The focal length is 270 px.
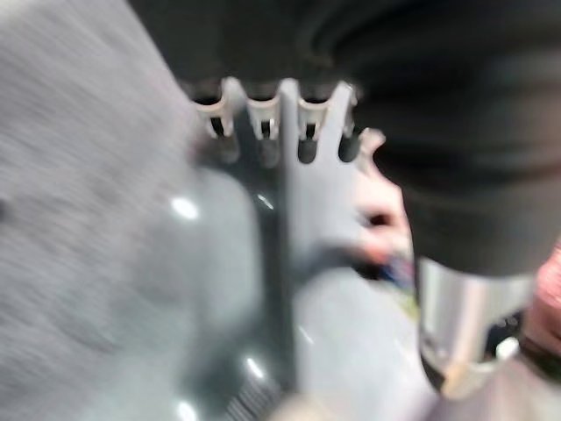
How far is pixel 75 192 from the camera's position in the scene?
0.574m

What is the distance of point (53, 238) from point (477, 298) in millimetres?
702

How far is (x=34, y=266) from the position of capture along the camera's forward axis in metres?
0.532

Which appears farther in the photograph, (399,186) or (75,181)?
(75,181)

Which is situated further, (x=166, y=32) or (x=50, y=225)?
(x=50, y=225)

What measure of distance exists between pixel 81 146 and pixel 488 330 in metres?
0.726

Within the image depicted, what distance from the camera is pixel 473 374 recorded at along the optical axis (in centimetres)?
8.8

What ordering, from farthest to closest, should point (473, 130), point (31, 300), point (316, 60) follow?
point (31, 300) → point (316, 60) → point (473, 130)

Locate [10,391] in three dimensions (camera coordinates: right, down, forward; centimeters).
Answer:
(-51.6, 30.6, 50.7)

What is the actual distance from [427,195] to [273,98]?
0.097 m

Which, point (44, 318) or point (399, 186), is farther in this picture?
point (44, 318)

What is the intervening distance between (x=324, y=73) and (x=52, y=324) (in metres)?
0.713

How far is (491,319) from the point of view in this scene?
76 mm

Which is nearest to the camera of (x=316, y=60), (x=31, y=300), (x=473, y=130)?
(x=473, y=130)

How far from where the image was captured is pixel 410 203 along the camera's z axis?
2.44 inches

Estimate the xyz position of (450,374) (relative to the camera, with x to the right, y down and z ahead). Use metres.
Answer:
(0.056, 0.049, 0.093)

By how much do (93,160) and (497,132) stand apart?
28.28 inches

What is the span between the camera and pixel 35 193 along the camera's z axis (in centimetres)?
53.1

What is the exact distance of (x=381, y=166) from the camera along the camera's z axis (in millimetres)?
67

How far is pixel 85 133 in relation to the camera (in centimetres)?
58.2

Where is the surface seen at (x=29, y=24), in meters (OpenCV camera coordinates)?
(-0.491, -0.391, 0.514)

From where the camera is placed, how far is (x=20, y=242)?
519 mm
